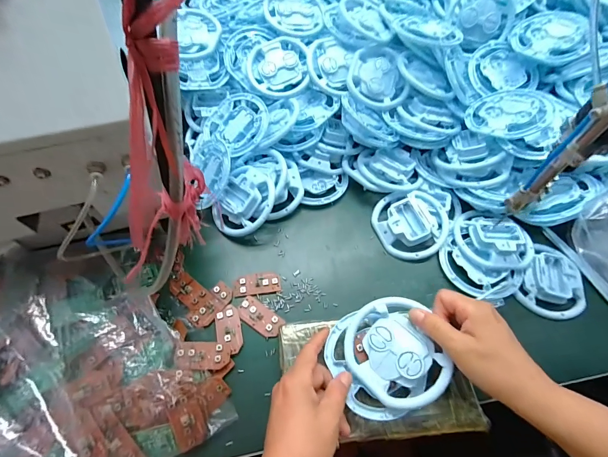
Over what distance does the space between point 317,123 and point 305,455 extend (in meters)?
0.413

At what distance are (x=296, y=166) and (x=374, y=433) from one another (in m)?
0.355

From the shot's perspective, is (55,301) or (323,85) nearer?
(55,301)

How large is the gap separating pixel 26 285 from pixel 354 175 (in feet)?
1.410

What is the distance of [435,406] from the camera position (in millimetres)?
327

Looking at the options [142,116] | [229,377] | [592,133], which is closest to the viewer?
[142,116]

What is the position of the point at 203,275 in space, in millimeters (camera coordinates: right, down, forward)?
(-132, 62, 417)

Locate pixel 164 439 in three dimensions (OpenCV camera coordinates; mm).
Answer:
(-140, 213, 318)

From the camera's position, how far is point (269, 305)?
40.1cm

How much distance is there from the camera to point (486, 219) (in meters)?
0.443

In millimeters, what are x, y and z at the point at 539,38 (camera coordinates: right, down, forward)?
(352, -284, 473)

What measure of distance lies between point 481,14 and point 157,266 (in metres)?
0.606

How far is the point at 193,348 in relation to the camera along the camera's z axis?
0.359 m

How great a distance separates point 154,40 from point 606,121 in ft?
1.018

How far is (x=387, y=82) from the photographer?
0.496 metres

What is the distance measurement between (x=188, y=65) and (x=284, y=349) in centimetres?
44.4

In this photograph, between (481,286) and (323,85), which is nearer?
(481,286)

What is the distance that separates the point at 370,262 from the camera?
0.434m

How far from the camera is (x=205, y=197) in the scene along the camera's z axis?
46.0cm

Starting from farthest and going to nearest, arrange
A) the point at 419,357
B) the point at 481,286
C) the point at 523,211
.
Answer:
the point at 523,211 > the point at 481,286 > the point at 419,357

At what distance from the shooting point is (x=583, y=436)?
0.781ft

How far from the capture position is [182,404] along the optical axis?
0.320m

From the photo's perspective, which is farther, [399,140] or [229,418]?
[399,140]
